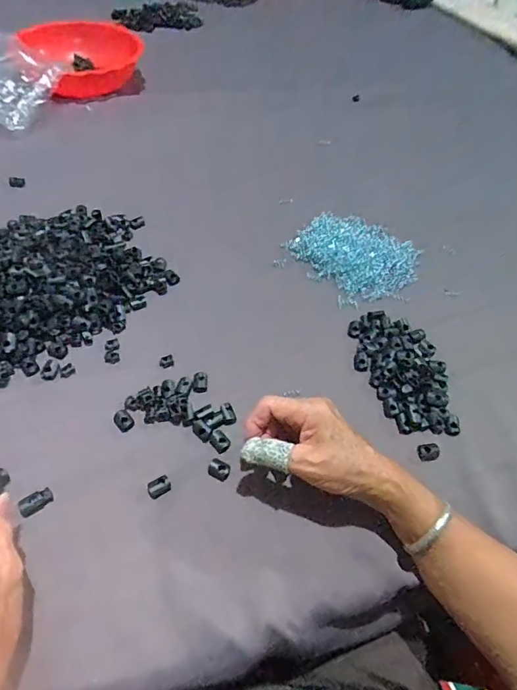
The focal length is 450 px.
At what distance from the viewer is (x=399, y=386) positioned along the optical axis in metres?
0.494

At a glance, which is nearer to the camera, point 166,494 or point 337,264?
point 166,494

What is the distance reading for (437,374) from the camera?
0.508 metres

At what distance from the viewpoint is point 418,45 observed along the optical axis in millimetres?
1099

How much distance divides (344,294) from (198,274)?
0.209 m

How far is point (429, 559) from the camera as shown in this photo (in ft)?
1.198

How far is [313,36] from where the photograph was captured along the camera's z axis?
1156mm

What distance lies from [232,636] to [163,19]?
53.29 inches

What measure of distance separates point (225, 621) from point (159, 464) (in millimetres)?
147

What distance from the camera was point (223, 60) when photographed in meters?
1.058

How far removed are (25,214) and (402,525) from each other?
24.46 inches

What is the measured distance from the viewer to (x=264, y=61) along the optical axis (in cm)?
106.2

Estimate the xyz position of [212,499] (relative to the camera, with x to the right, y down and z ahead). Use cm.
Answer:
(-4.3, 14.4, 41.6)

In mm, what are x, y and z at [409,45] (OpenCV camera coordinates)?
(377, -746, 1111)

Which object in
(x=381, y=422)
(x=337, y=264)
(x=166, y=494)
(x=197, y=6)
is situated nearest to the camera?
(x=166, y=494)

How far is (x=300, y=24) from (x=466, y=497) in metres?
1.256

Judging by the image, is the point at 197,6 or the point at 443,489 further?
the point at 197,6

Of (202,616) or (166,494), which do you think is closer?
(202,616)

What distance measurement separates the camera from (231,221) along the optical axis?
0.653 m

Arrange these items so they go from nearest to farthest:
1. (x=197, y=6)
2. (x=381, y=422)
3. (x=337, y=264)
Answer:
(x=381, y=422) → (x=337, y=264) → (x=197, y=6)

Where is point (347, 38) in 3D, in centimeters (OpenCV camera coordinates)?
(23.1, -79.5, 115.6)

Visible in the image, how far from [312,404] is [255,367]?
218 mm

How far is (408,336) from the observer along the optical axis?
54.2 centimetres
